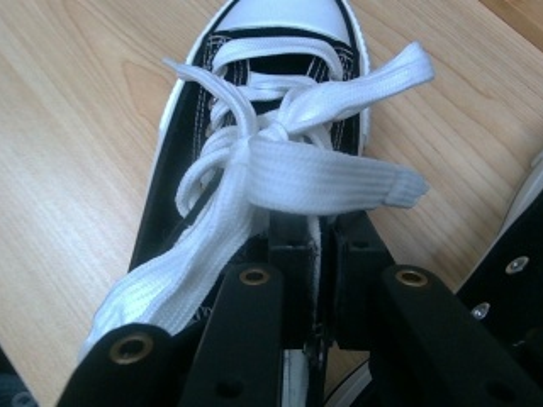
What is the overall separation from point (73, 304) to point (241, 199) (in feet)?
0.39

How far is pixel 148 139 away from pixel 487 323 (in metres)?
0.16

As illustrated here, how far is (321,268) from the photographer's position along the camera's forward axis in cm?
8.9

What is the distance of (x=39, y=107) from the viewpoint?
193 mm

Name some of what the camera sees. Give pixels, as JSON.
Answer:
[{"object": "white laces", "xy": [289, 161]}]

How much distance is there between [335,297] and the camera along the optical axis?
0.266ft

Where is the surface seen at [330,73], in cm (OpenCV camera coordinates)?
(2.4, -5.4, 15.3)

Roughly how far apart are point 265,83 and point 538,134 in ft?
0.47

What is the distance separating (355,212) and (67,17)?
0.21 meters

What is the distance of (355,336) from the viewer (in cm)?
8.0

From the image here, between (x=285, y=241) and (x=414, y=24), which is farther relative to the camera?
(x=414, y=24)

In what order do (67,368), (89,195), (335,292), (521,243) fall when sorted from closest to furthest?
1. (335,292)
2. (521,243)
3. (67,368)
4. (89,195)

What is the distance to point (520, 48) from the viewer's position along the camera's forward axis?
19.6 cm

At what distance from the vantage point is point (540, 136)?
183 mm

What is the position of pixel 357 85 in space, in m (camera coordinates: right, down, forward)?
(0.025, -0.035, 0.108)

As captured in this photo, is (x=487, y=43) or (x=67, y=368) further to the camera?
(x=487, y=43)

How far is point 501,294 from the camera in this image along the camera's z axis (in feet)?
0.39

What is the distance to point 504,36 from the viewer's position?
7.81 inches
